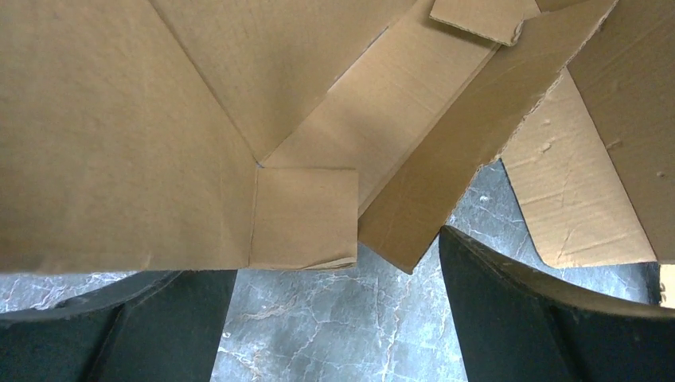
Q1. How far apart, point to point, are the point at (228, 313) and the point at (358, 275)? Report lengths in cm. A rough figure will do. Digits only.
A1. 7

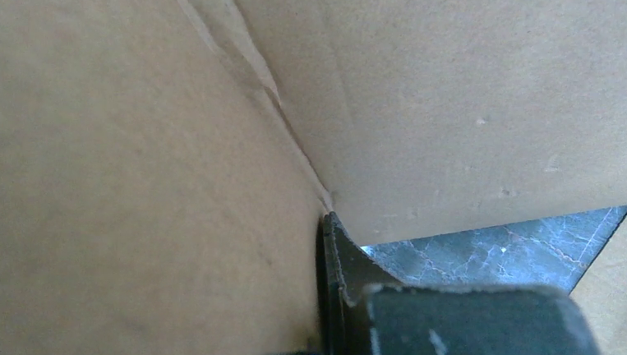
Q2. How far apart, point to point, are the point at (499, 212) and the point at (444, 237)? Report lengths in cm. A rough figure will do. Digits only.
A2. 4

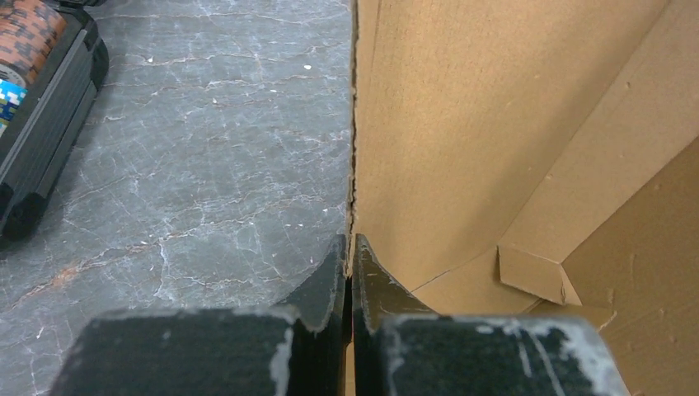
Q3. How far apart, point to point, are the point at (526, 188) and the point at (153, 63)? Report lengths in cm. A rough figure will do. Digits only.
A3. 36

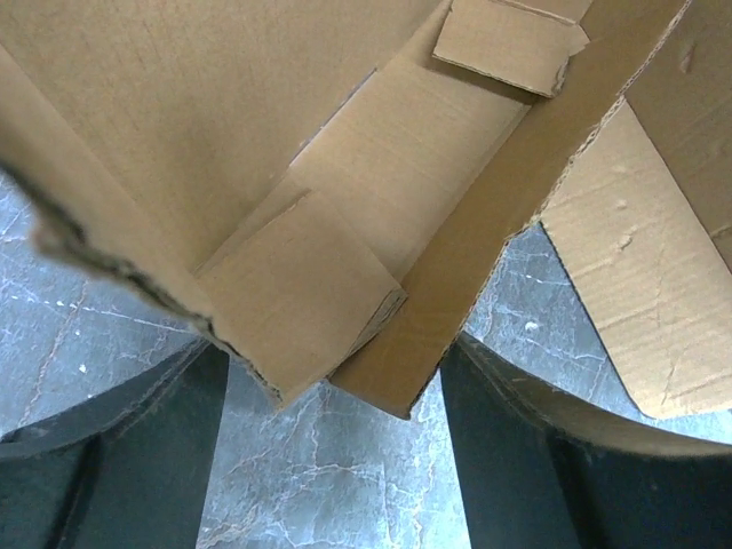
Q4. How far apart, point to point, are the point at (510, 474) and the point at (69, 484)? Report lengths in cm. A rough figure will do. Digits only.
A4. 7

